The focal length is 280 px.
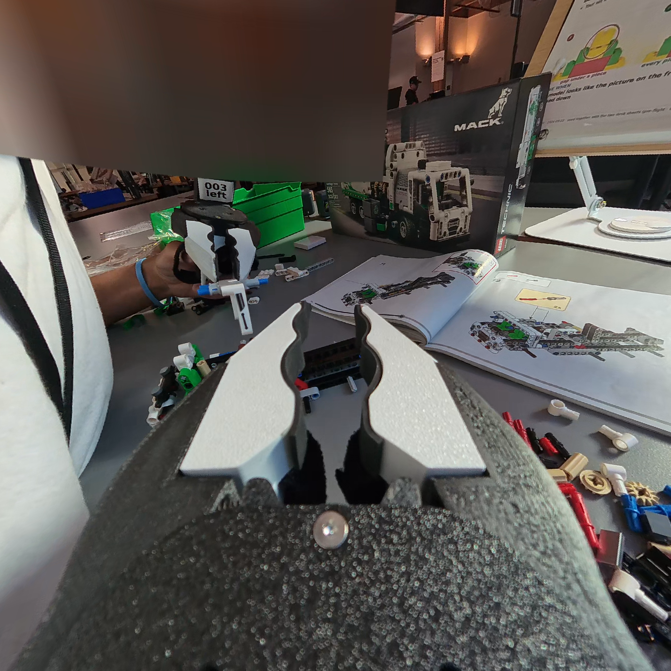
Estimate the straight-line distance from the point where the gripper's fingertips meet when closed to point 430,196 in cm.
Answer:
34.5

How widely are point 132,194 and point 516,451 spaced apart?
3.11 metres

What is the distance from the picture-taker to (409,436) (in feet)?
0.23

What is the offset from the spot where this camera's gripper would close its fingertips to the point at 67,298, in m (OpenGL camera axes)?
(-0.207, 0.014, -0.066)

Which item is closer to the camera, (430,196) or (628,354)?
(628,354)

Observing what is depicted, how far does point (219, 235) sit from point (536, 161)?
4.283 ft

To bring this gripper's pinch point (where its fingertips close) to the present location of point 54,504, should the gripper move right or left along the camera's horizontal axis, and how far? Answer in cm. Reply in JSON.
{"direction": "left", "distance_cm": 16.2}

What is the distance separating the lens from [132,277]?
37.9 cm

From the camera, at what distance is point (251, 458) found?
0.213 feet

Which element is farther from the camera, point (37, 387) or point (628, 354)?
point (628, 354)

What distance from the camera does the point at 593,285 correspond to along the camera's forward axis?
0.967 feet

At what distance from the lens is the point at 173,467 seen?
64mm

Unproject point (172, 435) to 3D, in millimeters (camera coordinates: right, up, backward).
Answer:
(-41, -25, -71)

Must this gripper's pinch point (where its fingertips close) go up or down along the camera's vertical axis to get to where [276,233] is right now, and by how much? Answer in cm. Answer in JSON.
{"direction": "up", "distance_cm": 21.6}

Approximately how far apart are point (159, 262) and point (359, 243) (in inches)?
13.42

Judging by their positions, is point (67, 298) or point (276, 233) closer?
point (67, 298)

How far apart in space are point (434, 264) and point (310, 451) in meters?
0.28

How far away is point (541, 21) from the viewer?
15.428 feet

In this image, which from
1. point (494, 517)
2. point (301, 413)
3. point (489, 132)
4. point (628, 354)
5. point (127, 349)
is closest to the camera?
point (494, 517)

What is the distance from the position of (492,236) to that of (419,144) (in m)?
0.16

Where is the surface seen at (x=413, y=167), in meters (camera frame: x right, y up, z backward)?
(0.112, 0.243, -0.407)

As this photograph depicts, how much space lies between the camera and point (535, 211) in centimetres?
51.7

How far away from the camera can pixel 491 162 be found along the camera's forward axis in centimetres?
32.8

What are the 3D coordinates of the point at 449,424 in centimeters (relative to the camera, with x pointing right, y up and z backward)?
(3.0, -2.3, -7.3)

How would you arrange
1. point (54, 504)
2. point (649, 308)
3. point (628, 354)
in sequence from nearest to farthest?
point (54, 504), point (628, 354), point (649, 308)

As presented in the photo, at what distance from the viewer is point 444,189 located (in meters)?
0.39

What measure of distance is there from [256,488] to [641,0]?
1.806 ft
